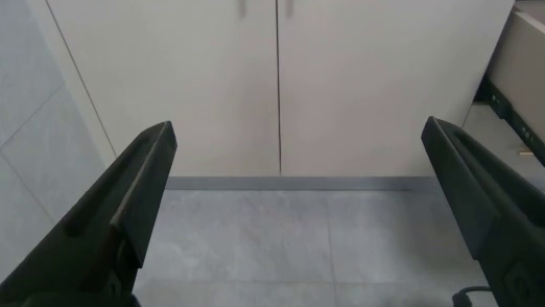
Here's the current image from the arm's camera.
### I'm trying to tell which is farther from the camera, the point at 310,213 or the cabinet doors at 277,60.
The point at 310,213

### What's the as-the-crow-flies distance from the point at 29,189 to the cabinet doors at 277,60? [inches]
20.1 in

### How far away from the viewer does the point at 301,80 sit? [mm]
685 mm

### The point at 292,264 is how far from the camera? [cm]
84.5 cm

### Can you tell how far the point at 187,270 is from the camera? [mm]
842 mm

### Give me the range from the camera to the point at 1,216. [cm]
55.5 cm

